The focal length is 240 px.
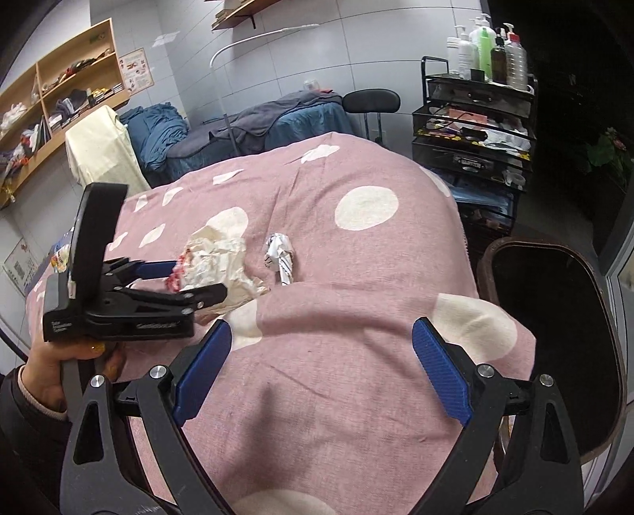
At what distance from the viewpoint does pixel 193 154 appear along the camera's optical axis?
1173mm

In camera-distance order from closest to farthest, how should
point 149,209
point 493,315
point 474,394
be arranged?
point 474,394 → point 493,315 → point 149,209

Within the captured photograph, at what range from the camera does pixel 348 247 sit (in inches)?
8.72

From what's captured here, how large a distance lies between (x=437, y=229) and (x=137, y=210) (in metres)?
0.74

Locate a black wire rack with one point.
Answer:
(472,131)

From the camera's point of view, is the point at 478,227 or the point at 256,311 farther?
the point at 478,227

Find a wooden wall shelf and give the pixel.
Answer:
(79,74)

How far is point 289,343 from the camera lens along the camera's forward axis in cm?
15.9

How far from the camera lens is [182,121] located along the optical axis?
1.80 meters

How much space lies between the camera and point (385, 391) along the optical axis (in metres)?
0.11

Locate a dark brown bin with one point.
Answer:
[555, 337]

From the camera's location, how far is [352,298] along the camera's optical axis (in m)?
0.15

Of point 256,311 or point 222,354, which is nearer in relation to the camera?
point 222,354

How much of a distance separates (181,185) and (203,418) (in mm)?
559

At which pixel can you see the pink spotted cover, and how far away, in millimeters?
[357, 258], 205 millimeters

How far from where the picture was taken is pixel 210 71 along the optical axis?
1600 millimetres

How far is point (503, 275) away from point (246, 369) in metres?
0.35

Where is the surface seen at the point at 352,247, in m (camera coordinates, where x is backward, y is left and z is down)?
(-0.219, -0.028, -0.008)

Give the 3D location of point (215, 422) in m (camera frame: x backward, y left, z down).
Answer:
(-0.109, 0.062, 0.098)

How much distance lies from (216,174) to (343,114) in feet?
2.95

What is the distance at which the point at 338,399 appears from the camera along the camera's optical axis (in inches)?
4.58
